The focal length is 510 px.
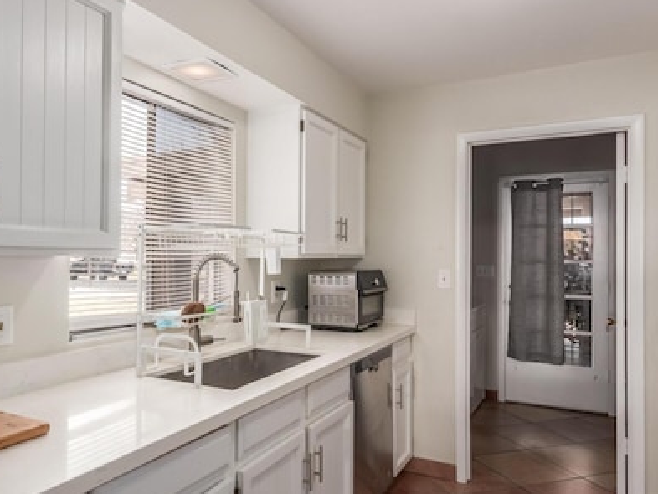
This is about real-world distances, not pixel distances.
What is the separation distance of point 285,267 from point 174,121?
42.4 inches

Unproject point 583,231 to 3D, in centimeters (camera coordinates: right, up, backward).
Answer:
(206, 12, -433)

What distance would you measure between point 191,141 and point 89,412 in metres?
1.39

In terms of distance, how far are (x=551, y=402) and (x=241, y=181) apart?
334cm

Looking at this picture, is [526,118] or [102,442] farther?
[526,118]

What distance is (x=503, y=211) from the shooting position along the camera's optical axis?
14.7 feet

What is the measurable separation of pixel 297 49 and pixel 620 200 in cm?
187

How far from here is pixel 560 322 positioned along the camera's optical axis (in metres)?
4.26

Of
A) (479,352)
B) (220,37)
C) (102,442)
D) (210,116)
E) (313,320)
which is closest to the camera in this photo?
(102,442)

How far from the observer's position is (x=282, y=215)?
102 inches

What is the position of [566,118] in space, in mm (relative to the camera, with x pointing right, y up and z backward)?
(1283, 701, -2876)

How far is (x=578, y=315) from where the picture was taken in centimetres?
437

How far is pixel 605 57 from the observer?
2.78m

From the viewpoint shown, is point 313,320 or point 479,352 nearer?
point 313,320

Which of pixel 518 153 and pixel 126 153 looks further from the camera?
pixel 518 153

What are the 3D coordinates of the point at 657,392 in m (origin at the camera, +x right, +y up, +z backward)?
(1.63, -0.73, -2.68)

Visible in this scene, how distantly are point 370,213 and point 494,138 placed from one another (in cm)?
86

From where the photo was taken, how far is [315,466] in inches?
76.6

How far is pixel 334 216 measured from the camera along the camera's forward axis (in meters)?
2.88

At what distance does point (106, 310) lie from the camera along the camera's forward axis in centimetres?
187

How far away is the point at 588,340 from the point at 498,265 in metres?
0.91

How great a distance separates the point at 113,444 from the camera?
1104mm

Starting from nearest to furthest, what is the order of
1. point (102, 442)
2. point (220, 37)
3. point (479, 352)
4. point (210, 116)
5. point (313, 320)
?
point (102, 442)
point (220, 37)
point (210, 116)
point (313, 320)
point (479, 352)
